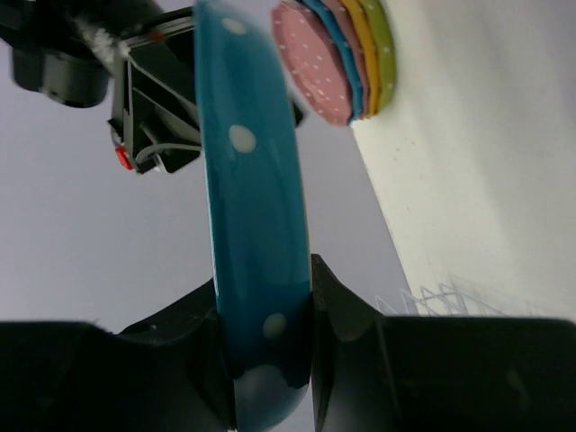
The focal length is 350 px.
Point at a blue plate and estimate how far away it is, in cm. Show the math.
Position in the image: (258, 231)
Edges: (210, 218), (304, 208)
Span in the image = √((304 - 210)² + (218 - 208)²) = 95 px
Real span ≈ 2.6 cm
Distance from the camera = focal length · real span / span in the image = 350 · 2.6 / 95 = 9.6 cm
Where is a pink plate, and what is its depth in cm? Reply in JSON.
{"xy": [309, 53], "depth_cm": 50.6}
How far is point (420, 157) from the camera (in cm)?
47.2
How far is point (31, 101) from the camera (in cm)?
66.7
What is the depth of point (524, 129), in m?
0.27
